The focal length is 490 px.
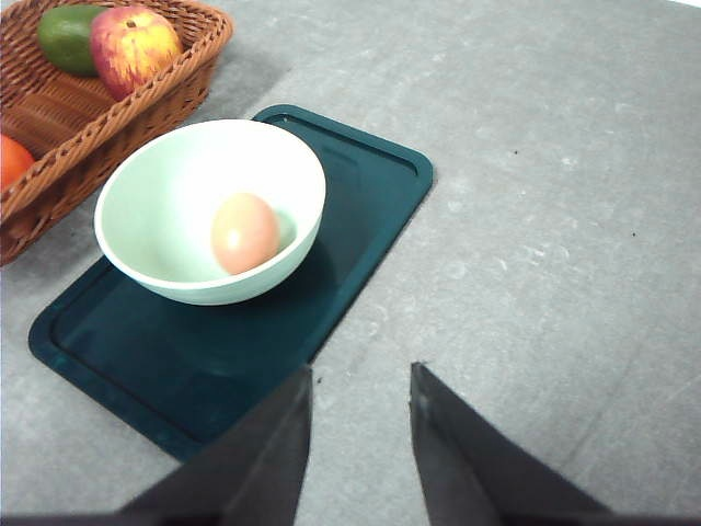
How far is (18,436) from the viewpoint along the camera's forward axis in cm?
27.7

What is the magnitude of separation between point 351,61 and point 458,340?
299 mm

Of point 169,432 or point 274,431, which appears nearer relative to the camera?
point 274,431

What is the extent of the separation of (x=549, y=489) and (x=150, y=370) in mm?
270

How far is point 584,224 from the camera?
0.354 m

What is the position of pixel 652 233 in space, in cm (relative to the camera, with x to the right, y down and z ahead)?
(20.4, -1.9, 34.8)

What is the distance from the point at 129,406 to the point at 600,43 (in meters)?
0.505

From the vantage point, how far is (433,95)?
0.440 m

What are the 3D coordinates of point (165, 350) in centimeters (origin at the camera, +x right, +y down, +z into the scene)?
(-11.8, 5.3, 30.1)

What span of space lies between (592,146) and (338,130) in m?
0.203

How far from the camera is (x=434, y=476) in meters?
0.097

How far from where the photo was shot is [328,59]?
475 millimetres

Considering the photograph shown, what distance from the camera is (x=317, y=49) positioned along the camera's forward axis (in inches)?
19.06

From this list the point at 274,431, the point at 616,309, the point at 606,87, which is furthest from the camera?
the point at 606,87

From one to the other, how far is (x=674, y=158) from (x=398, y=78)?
9.35 inches

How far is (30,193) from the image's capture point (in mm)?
304

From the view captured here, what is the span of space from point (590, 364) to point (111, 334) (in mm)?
291

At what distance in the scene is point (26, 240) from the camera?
0.346 metres

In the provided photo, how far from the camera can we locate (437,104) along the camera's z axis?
1.421 feet

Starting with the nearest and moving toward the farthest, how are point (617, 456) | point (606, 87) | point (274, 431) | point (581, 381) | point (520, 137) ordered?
point (274, 431), point (617, 456), point (581, 381), point (520, 137), point (606, 87)

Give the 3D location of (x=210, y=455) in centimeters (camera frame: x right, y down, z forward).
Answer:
(-2.4, 3.2, 8.1)

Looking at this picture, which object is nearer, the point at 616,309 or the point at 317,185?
the point at 317,185

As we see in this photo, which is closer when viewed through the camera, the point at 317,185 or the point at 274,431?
the point at 274,431
